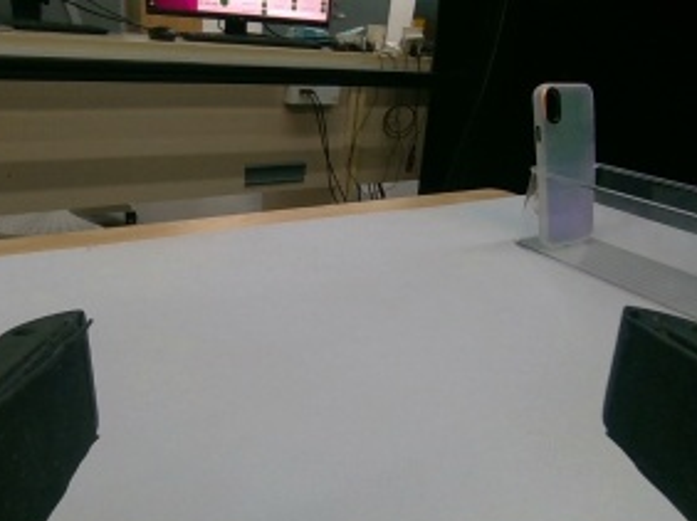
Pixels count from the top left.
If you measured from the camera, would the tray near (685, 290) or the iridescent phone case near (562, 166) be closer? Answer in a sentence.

Weighing the tray near (685, 290) against the iridescent phone case near (562, 166) for camera distance, the nearer is the tray.

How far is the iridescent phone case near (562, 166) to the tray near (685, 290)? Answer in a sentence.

From the iridescent phone case near (562, 166) to the tray near (685, 290) it is 14.8 cm.

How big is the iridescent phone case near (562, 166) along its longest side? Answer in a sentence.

Measured end to end, the iridescent phone case near (562, 166) is approximately 14.4 cm.

